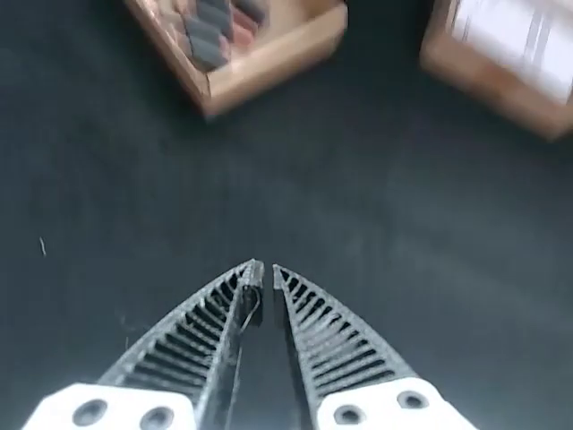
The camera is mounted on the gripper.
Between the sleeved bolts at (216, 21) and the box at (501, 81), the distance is 31.7 centimetres.
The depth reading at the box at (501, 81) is 45.5 centimetres.
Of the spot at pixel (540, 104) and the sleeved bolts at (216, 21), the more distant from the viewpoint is the spot at pixel (540, 104).
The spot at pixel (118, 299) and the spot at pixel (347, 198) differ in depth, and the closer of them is the spot at pixel (118, 299).
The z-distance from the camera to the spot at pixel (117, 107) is 35.3 centimetres.
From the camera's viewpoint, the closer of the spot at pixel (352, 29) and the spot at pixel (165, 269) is the spot at pixel (165, 269).
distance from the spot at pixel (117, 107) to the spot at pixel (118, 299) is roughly 16.5 centimetres
